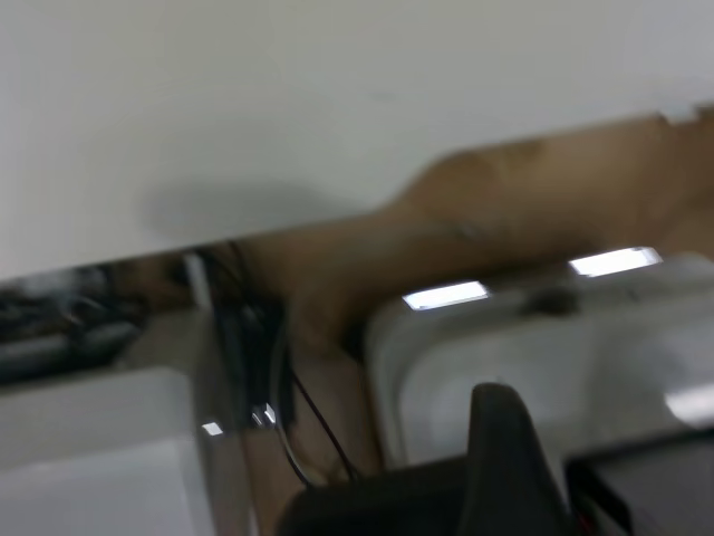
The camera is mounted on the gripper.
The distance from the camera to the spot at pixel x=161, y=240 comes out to 38 centimeters.
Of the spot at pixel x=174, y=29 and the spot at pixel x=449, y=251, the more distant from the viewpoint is the spot at pixel x=449, y=251.
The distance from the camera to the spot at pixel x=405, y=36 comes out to 39 centimeters.
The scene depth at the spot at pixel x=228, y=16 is 37 centimeters.
